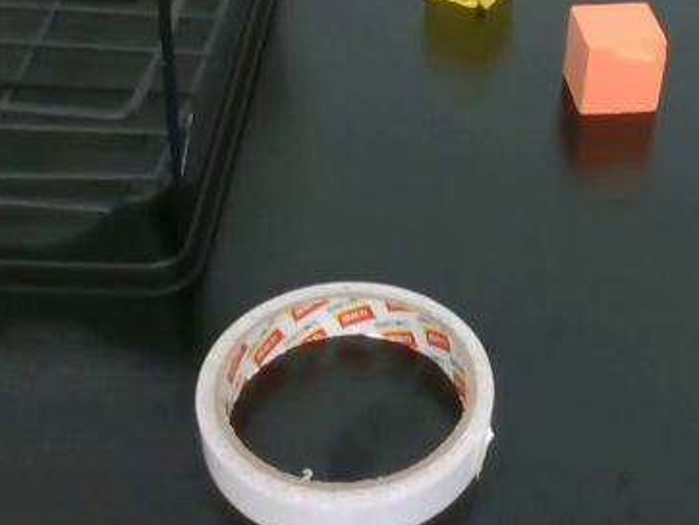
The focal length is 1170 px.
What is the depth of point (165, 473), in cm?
37.7
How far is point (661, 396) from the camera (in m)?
0.42
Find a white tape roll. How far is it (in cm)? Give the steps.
Position in the image: (300, 506)
Opposite edges: (197, 412), (491, 412)
Apparent span = 491 - 197 = 294 px
Actual span ~ 9.3 cm
Distance = focal length * actual span / apparent span = 1170 * 9.3 / 294 = 37.0 cm
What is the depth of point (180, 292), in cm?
43.8
